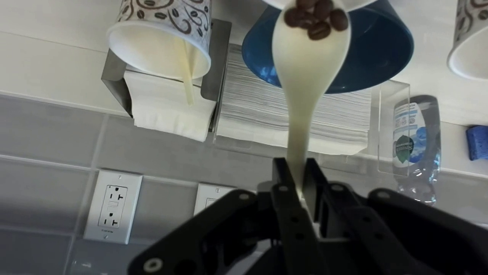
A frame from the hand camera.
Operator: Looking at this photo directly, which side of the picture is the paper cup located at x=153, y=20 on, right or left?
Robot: left
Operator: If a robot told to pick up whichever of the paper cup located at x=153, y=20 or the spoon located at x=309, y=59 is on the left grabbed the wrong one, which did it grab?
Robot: the spoon
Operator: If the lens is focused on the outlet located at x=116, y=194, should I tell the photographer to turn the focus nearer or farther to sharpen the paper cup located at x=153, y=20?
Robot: nearer
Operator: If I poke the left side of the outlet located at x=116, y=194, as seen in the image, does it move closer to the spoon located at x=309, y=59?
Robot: yes
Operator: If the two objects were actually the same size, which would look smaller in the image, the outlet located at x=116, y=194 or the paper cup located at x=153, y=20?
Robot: the outlet
